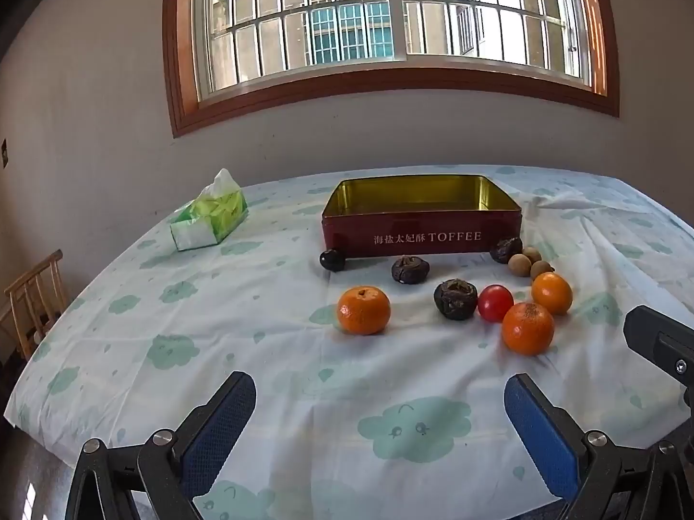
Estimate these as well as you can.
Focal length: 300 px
If someone meant to list the big orange at (552, 293) and the small orange at (363, 310) from right to left but mistakenly went left to right, which would they name first, the small orange at (363, 310) or the big orange at (552, 293)?
the small orange
Would moving the gripper leftward in the image take it from the big orange at (552, 293) toward the small orange at (363, 310)?
yes
